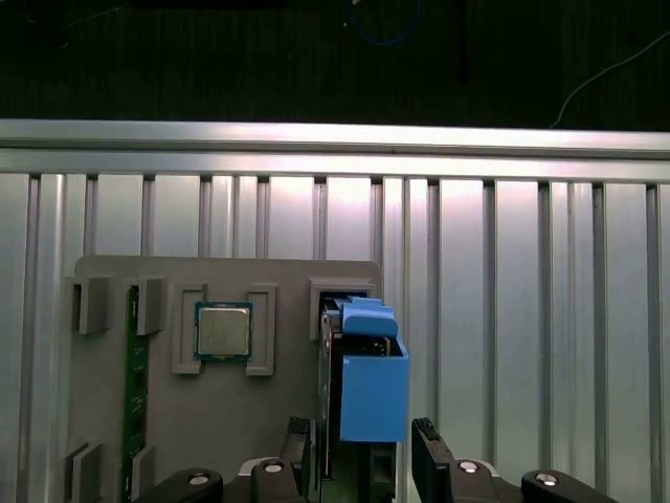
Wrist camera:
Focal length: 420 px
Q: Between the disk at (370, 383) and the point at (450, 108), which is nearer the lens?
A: the disk at (370, 383)
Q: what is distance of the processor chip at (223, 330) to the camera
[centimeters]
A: 26 cm
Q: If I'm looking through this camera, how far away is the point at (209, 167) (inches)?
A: 11 in
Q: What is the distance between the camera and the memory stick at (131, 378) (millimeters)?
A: 252 mm
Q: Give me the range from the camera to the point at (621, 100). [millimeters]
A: 1107 mm
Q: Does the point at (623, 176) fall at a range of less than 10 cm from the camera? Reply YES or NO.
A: NO
